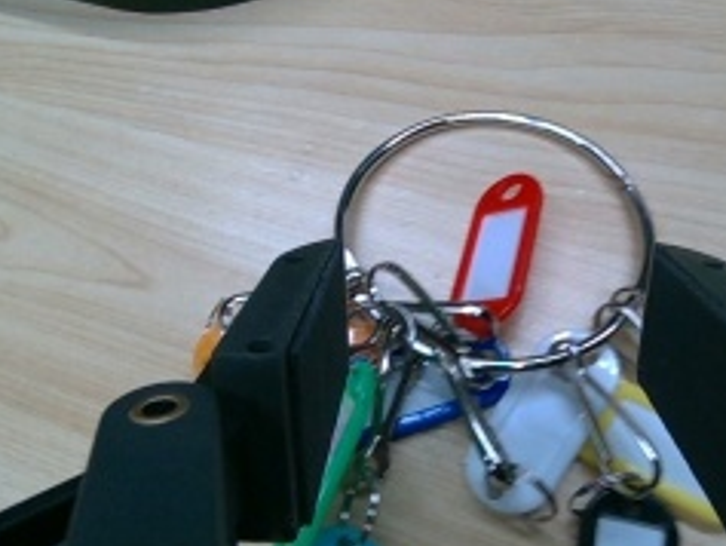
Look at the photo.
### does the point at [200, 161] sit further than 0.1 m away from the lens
yep

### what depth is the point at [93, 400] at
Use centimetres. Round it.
17

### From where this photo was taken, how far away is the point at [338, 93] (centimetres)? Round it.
22

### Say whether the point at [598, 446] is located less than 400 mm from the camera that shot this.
yep

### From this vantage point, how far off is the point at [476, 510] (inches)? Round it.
6

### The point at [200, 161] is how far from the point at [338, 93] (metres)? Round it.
0.05

